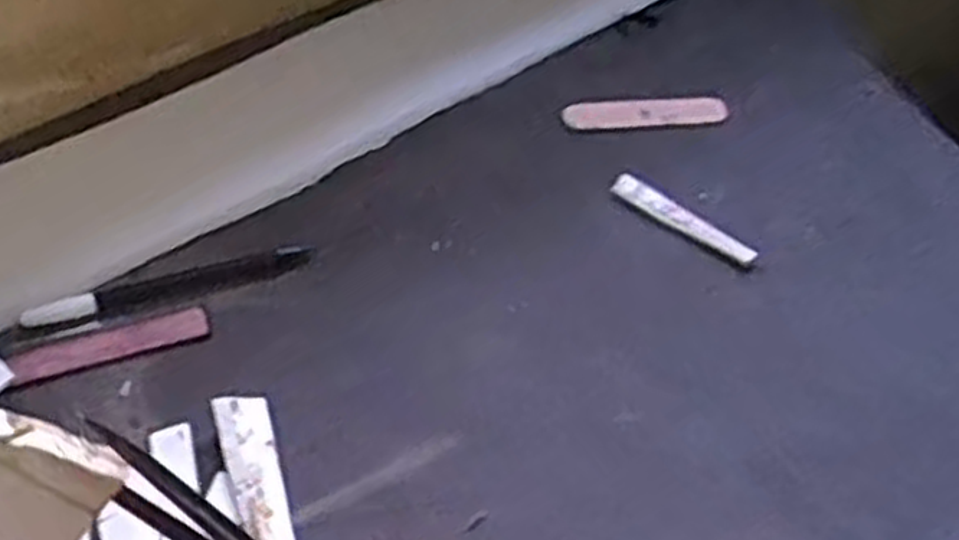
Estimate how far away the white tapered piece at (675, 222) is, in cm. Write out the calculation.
Edge pixels: (614, 181), (755, 267)
Real size ~ 8.8 cm
Size in the image = sqrt((755 - 614)**2 + (267 - 181)**2) = 165 px
Focal length ~ 1040 px
Depth = focal length * real size / size in the image = 1040 * 8.8 / 165 = 55.5 cm
